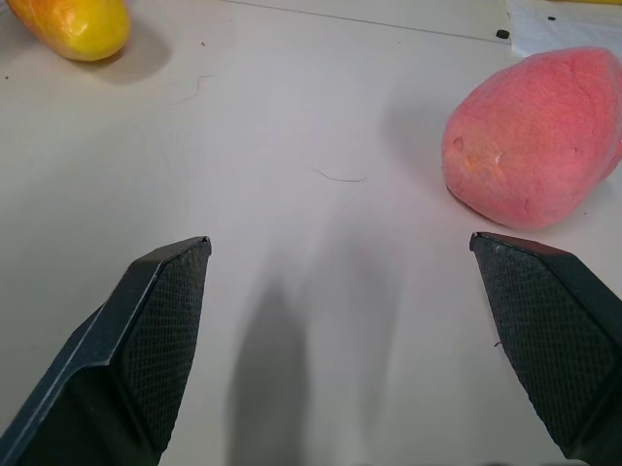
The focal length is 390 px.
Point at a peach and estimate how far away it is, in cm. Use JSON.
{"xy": [535, 136], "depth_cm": 13.6}
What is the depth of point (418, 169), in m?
0.182
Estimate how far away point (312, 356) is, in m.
0.119
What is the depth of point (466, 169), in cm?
15.4
